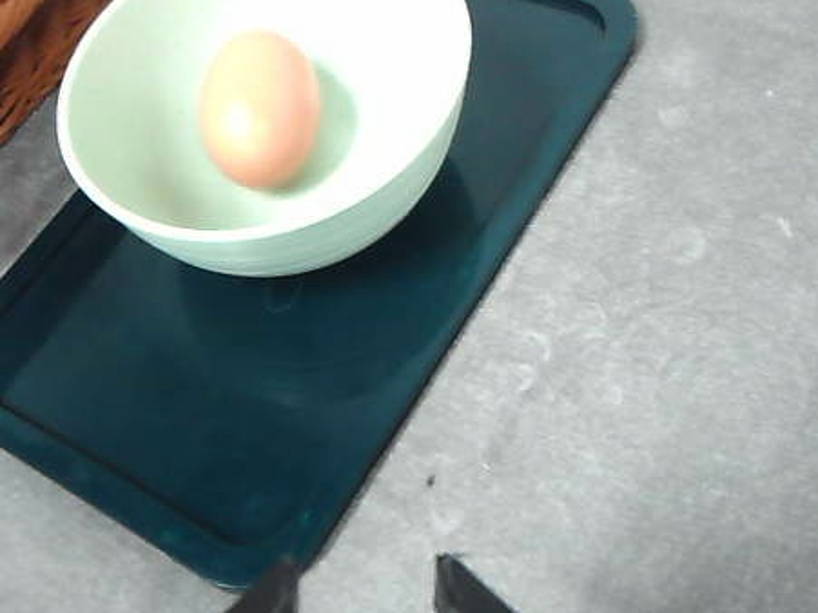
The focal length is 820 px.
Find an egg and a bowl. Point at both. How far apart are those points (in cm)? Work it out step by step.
Egg: at (262, 89), depth ≈ 27.8 cm
Bowl: at (378, 22), depth ≈ 28.9 cm
Difference in the image plane ≈ 4.8 cm
Depth difference = 28.9 − 27.8 = 1.1 cm
Straight-line distance = √(difference in the image plane² + depth difference²) = √(4.8² + 1.1²) = 4.9 cm
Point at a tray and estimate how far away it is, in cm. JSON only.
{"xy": [222, 412], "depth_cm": 27.4}
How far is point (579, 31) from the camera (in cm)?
31.7
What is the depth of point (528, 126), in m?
0.303
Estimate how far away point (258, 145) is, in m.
0.280
